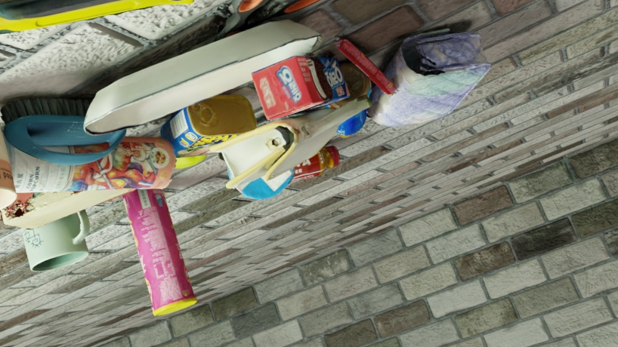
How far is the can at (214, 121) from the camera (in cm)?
91.7
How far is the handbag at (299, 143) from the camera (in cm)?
83.5
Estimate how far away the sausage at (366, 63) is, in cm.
90.4
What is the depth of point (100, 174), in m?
0.798
